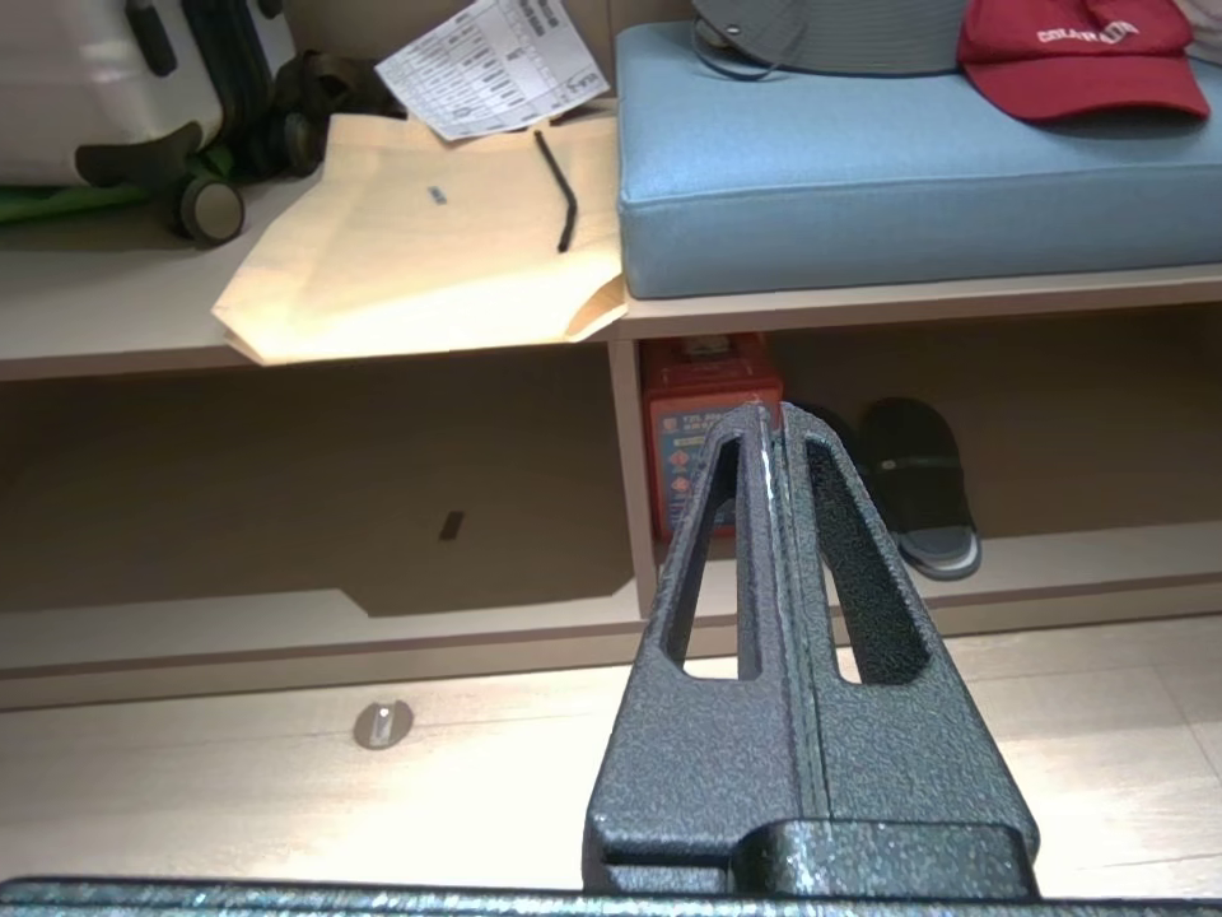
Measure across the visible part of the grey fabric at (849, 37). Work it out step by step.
True size: about 20.4 cm
Edge pixels: (721, 37), (957, 37)
Size in pixels = 957 - 721 = 236 px
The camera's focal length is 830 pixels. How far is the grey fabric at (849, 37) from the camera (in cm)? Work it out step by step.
Distance = focal length * true size / size in pixels = 830 * 20.4 / 236 = 71.7 cm
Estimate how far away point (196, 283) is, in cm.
68.5
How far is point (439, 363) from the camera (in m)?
1.154
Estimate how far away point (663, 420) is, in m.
0.827
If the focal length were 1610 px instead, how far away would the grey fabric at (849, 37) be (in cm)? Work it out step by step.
Distance = focal length * true size / size in pixels = 1610 * 20.4 / 236 = 139.2 cm
